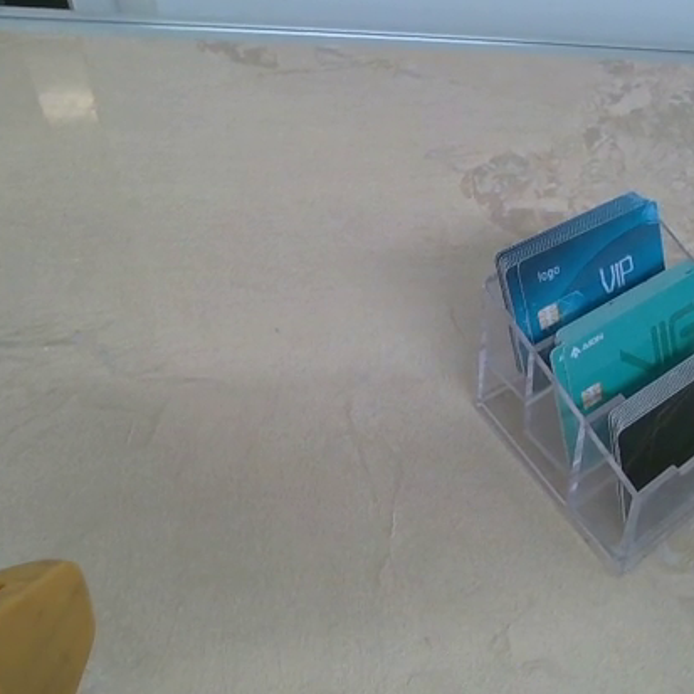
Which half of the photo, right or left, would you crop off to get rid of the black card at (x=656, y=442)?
right
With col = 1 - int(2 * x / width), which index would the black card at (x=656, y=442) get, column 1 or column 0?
column 0
